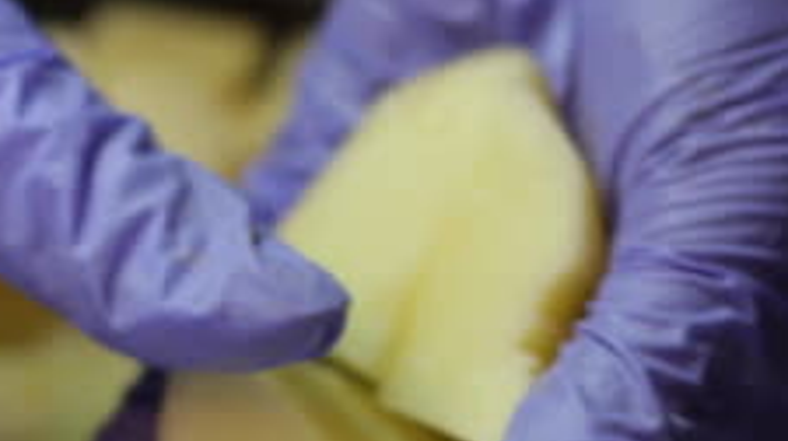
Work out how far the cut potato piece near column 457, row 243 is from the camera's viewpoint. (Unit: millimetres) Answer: 275 millimetres
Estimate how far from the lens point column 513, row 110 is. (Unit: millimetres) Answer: 284 millimetres
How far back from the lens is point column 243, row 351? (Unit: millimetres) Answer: 257 millimetres
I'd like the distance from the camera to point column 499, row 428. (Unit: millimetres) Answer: 263 millimetres
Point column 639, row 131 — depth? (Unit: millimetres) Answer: 281 millimetres
